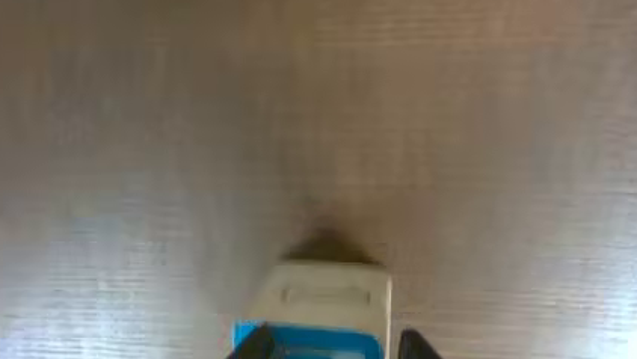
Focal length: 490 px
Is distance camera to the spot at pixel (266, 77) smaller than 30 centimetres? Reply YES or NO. YES
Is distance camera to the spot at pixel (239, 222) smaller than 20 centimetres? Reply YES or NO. YES
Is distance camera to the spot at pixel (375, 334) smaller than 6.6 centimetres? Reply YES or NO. NO
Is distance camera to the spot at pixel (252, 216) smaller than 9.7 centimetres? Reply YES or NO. NO
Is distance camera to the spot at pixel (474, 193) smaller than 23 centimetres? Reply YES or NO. YES
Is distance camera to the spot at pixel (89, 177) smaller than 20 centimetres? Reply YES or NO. YES
